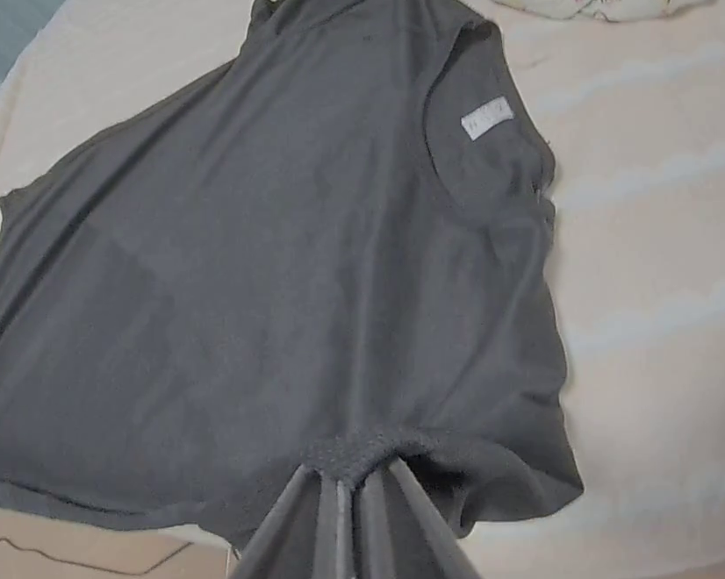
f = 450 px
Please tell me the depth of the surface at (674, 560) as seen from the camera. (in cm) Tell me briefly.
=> Depth: 17.1 centimeters.
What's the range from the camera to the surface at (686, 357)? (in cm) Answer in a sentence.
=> It's 18.1 centimeters away.
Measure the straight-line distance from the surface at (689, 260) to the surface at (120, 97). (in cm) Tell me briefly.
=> 61.0 centimeters or so.
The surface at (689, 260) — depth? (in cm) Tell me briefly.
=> About 19.5 centimeters from the camera.
